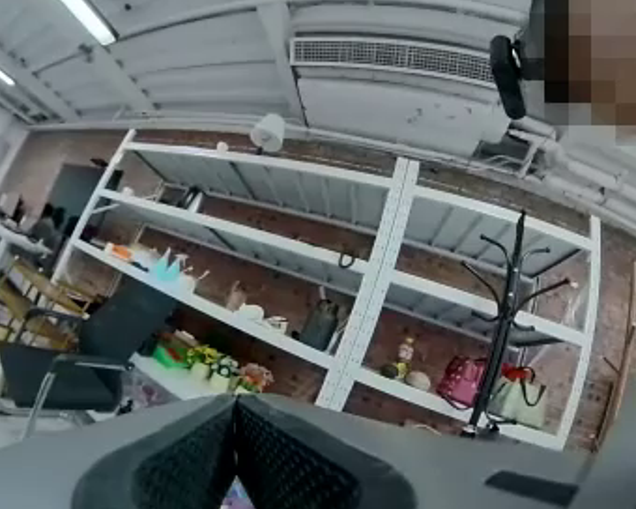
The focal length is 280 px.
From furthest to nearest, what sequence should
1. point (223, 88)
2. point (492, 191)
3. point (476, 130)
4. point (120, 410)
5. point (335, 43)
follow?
point (223, 88), point (492, 191), point (476, 130), point (335, 43), point (120, 410)

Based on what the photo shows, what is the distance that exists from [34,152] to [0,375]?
472.0 centimetres

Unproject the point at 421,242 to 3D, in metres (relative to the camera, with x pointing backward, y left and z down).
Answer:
(-1.901, -0.684, -0.079)

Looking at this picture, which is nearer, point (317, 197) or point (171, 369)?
point (171, 369)

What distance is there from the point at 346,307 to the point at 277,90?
1.987 meters

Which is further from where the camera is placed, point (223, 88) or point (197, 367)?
point (223, 88)

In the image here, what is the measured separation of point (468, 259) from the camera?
6.067 ft

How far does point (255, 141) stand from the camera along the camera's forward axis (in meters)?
1.764

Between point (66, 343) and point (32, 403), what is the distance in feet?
2.709

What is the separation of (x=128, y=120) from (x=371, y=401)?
3.866m

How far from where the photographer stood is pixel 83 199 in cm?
204.8

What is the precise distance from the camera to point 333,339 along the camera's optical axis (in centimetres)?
130.1

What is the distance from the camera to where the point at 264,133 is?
168.3 centimetres

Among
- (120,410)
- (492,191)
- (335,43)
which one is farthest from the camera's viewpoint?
(492,191)

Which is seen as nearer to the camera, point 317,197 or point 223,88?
point 317,197

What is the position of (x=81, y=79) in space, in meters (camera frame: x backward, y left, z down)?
(-2.529, 2.982, -2.437)

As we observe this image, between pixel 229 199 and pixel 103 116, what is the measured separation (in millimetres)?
3014

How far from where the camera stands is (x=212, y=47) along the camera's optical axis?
2003 millimetres

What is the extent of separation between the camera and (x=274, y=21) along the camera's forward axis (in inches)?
59.29

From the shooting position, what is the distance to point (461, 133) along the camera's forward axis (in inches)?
72.26

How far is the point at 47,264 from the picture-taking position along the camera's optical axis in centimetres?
200.8

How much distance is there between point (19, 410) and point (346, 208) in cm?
232.1

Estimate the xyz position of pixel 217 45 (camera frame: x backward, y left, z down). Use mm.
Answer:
(-1973, 744, -1794)
